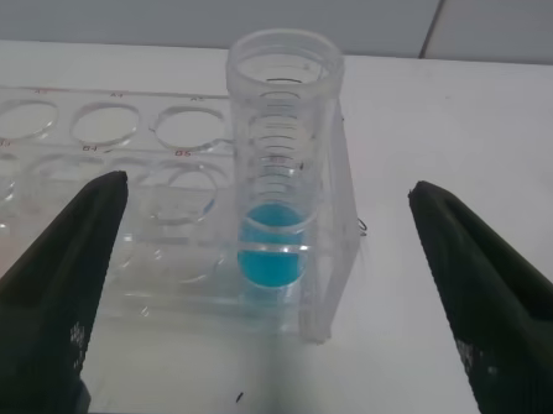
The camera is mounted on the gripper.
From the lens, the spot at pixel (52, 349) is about 71 millimetres away.
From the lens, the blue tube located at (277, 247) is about 146 millimetres away.
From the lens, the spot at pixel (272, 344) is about 179 millimetres away.
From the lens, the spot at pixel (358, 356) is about 179 millimetres away.
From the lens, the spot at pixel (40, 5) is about 320 millimetres away.
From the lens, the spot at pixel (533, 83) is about 343 millimetres away.
